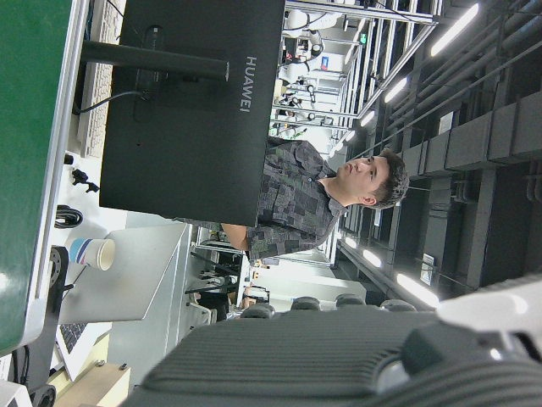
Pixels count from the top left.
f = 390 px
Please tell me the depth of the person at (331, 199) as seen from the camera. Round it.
I'd say 122 cm.
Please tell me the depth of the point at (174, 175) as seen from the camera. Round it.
I'd say 78 cm.
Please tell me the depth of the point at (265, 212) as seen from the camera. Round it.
I'd say 115 cm.
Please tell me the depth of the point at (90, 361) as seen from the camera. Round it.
I'd say 100 cm.
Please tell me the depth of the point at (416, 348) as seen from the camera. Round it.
I'd say 8 cm.
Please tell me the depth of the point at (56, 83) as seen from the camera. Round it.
I'd say 31 cm.
